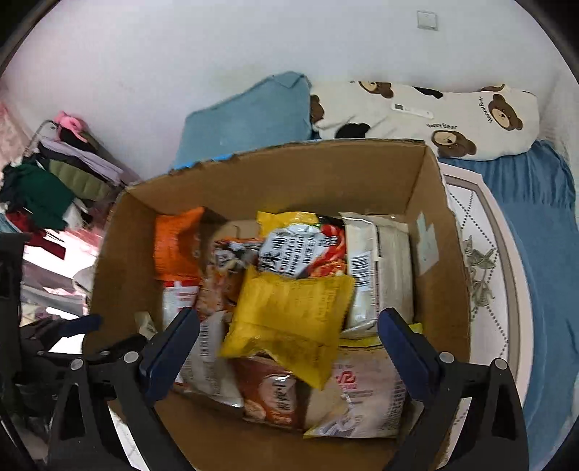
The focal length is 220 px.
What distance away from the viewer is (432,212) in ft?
0.505

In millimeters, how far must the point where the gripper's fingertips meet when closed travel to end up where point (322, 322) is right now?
44

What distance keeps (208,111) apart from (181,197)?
107.0 cm

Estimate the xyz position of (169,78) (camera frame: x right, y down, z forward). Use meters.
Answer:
(-0.634, -0.887, 0.808)

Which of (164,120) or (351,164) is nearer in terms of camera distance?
(351,164)

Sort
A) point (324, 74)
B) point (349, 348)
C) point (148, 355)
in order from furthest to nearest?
point (324, 74) → point (349, 348) → point (148, 355)

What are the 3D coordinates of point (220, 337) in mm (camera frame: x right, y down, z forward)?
(-68, 91, 200)

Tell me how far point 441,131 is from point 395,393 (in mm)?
891

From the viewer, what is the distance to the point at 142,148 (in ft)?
4.377

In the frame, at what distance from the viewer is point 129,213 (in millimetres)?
248

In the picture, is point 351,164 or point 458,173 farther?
point 458,173

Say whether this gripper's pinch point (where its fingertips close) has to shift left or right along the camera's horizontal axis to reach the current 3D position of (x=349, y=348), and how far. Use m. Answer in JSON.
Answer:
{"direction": "right", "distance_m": 0.048}

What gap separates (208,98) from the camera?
962 mm

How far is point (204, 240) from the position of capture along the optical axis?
302mm

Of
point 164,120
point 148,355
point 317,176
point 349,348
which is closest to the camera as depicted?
point 148,355

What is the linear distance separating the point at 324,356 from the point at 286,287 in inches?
2.46

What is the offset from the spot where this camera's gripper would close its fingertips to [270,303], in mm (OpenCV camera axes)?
(-16, 8, 39)

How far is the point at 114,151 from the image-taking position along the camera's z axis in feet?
4.341

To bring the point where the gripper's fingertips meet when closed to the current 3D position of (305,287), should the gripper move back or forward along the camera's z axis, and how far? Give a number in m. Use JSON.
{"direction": "forward", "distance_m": 0.044}

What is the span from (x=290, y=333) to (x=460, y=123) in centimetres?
95.5

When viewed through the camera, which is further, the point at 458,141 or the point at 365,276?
the point at 458,141

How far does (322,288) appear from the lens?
17.2 cm

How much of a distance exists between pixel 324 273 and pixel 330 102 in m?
0.863

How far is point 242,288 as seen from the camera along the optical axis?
0.192 metres

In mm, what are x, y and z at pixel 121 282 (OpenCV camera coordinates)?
(-226, 49, 236)

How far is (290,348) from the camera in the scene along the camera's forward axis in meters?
0.152

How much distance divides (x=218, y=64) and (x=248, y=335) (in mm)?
1152
